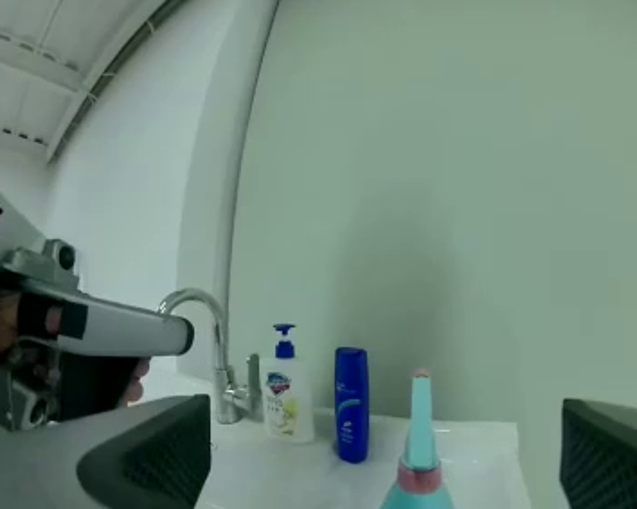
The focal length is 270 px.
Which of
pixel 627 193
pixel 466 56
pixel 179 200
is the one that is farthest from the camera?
pixel 179 200

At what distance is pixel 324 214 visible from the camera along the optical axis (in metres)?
0.679

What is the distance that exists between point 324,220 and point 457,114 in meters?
0.406

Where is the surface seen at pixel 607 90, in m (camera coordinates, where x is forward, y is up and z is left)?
(0.352, 0.399, -0.622)

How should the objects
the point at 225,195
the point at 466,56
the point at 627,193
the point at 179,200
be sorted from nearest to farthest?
the point at 627,193 < the point at 466,56 < the point at 179,200 < the point at 225,195

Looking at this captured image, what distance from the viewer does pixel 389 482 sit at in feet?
0.964

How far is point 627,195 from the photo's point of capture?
32.2 centimetres

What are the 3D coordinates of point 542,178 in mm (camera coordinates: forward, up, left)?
(423, 163, -439)

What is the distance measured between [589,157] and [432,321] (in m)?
0.485

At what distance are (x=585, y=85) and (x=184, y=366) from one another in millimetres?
1232

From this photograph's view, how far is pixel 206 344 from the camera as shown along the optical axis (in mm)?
766

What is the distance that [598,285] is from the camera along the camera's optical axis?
1.111 feet

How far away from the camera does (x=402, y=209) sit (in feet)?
1.884

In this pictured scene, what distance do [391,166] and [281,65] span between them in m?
0.627

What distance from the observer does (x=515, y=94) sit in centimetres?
47.0

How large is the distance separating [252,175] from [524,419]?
0.944 metres

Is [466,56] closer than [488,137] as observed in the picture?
No

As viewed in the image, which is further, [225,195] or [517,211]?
[225,195]

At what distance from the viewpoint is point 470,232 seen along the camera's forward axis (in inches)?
19.21

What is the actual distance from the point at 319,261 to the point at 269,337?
249mm

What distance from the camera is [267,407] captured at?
42.7 centimetres

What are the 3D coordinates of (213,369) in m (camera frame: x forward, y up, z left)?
(0.510, -0.220, 0.213)
